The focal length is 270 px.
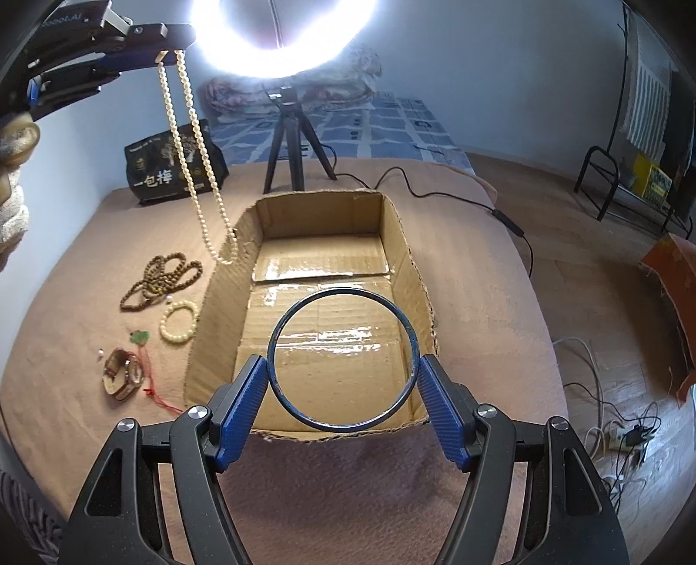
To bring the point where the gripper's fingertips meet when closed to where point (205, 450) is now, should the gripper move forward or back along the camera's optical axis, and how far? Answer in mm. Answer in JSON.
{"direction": "back", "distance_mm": 71}

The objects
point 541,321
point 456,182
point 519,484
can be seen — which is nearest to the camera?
point 519,484

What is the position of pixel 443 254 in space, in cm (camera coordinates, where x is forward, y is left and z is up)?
(32.5, -13.0, 4.4)

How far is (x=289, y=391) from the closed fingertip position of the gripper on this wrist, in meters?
0.105

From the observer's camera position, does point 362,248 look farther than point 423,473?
Yes

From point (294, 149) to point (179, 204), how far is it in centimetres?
28.9

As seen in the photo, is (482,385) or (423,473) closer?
(423,473)

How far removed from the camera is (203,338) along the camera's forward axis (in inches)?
7.46

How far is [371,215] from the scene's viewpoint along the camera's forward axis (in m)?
0.323

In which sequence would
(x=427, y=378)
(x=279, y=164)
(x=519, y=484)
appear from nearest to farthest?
(x=427, y=378) < (x=519, y=484) < (x=279, y=164)

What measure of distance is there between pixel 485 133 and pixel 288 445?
1.815m

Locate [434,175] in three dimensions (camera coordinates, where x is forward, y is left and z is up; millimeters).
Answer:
(470, -181, 222)

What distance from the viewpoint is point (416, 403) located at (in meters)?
0.189

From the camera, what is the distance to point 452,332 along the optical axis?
24.9 centimetres

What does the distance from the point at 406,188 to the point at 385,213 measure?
166 millimetres

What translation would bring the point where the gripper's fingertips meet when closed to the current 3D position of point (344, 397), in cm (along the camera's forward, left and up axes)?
(7.7, -0.1, -5.2)

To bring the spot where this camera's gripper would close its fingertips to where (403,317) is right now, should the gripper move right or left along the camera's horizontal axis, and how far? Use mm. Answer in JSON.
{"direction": "right", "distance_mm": 29}

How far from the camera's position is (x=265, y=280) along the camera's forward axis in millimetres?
293

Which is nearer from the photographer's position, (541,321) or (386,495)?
(386,495)

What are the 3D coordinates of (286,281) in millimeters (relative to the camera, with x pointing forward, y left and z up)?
(292, 61, 8)

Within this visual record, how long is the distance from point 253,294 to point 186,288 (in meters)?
0.105

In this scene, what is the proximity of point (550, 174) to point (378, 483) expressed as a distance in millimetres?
2035

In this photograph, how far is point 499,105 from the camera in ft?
3.663

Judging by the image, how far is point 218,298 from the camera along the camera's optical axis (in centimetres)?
22.3

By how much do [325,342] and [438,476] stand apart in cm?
15.5

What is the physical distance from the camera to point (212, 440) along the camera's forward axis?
0.063m

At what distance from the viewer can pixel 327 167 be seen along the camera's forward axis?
445 millimetres
